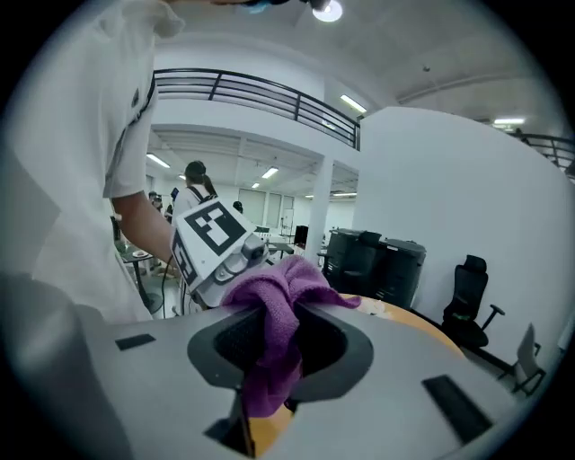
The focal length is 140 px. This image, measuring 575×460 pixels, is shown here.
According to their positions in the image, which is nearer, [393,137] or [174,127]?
[174,127]

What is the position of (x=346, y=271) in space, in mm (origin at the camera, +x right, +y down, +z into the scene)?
(571, 364, 1152)

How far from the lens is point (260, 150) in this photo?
8.977 ft

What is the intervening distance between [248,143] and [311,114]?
4.679 ft

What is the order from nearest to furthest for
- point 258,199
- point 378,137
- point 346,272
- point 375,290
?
1. point 346,272
2. point 375,290
3. point 378,137
4. point 258,199

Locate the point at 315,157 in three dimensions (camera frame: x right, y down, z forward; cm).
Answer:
(60.8, -142.7, 236.8)

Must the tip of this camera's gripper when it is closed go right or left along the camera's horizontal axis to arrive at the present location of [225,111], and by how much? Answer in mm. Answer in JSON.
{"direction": "left", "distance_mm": 901}

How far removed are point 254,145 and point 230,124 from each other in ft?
2.976

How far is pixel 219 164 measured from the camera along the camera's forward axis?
11.301 ft

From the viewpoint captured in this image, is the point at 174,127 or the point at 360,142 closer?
the point at 174,127

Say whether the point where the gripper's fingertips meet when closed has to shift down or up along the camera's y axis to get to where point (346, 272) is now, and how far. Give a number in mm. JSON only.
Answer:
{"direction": "down", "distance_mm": 317}

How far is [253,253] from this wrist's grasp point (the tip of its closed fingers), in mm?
67

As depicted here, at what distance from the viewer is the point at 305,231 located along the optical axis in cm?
335.2

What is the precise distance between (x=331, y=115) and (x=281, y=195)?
10.559 feet

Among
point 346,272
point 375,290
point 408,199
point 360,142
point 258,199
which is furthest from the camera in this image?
point 258,199

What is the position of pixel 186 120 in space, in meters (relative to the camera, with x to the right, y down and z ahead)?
(-1.461, -1.669, 1.419)

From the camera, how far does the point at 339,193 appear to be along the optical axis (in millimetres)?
4791

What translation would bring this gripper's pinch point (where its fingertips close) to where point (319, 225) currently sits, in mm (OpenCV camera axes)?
(654, -165, 2323)

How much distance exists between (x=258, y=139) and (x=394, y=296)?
2938 mm

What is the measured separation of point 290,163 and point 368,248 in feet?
9.328

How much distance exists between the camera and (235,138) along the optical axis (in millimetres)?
2247

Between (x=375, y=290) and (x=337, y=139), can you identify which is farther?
(x=337, y=139)

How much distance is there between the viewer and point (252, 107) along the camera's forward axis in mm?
1874

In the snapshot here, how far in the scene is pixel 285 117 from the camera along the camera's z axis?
207.2 cm

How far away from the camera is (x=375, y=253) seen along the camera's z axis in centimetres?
140.4

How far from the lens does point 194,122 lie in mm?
1476

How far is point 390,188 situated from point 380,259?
4.591 feet
